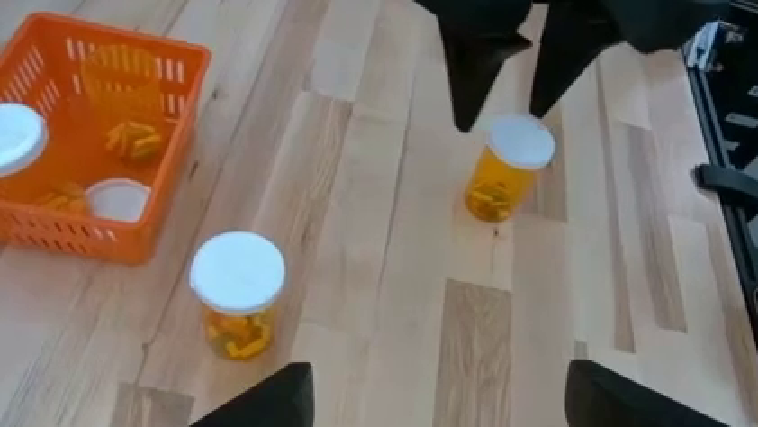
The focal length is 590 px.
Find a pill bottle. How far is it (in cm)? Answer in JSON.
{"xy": [238, 262], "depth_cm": 28.6}
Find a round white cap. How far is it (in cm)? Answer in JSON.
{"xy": [523, 145], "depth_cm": 37.8}
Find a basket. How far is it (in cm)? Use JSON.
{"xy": [31, 76], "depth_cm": 35.8}
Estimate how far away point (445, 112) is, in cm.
47.8
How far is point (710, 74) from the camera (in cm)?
70.9
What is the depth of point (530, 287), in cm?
40.1
